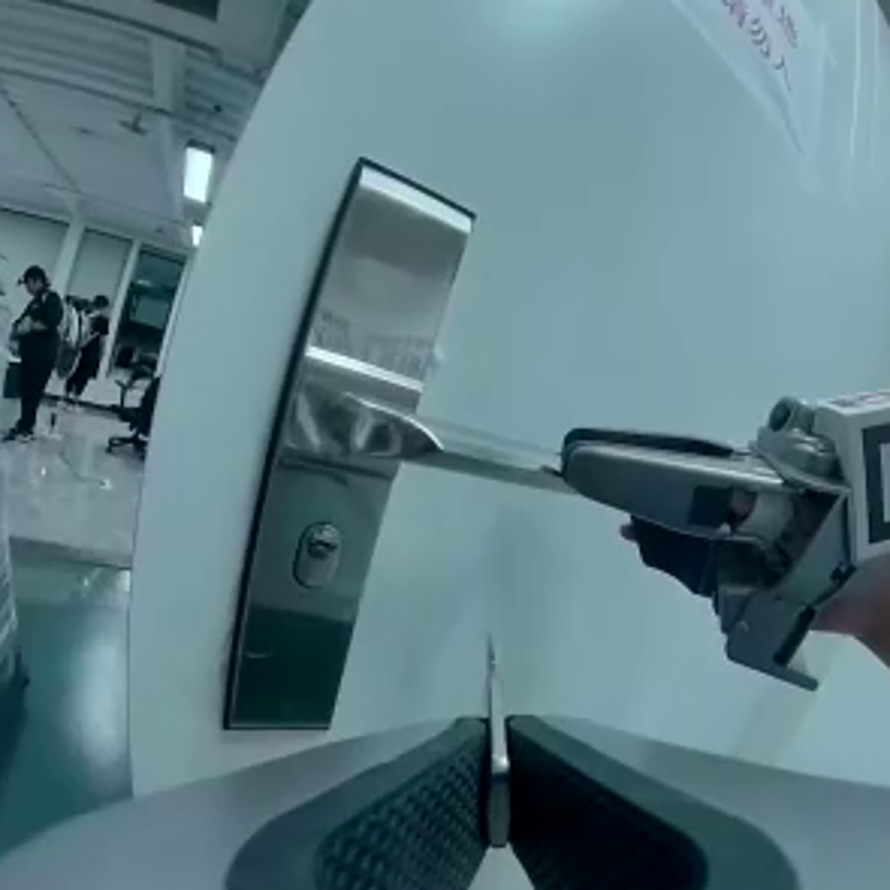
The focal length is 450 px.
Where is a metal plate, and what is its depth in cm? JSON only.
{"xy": [378, 273], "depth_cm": 21.1}
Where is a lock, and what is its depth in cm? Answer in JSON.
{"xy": [321, 550], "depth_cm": 23.8}
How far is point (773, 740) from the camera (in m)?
0.691
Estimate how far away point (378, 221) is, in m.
0.203
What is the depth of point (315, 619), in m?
0.247
